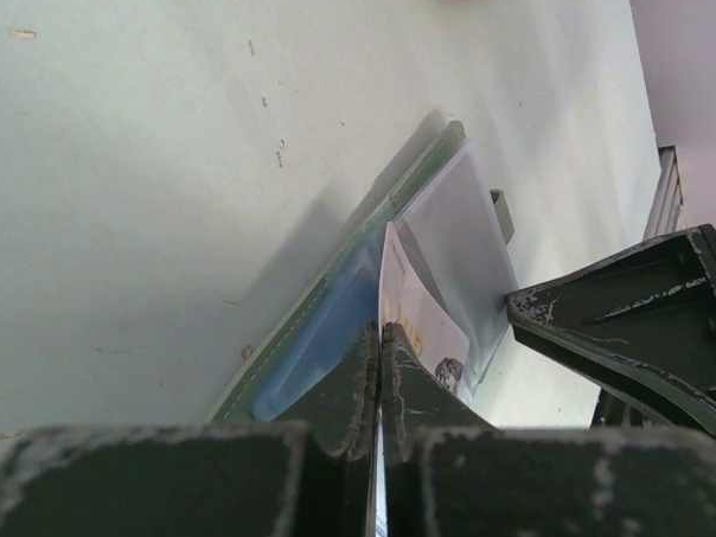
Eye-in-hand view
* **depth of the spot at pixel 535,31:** 0.298 m
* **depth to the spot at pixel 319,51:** 0.165 m
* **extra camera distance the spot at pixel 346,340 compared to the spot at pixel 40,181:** 0.054 m
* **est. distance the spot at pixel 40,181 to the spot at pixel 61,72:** 0.024 m
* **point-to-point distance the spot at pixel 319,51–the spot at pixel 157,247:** 0.084 m
